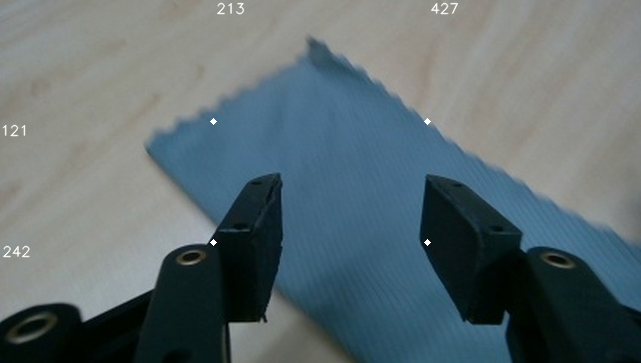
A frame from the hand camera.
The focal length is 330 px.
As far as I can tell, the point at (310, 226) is 159 mm from the camera.
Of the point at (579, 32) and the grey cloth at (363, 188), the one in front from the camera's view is the grey cloth at (363, 188).
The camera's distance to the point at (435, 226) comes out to 92 mm.
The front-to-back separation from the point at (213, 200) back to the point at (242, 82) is 38 mm.
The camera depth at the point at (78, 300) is 142 mm.
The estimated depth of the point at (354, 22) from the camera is 230 mm.
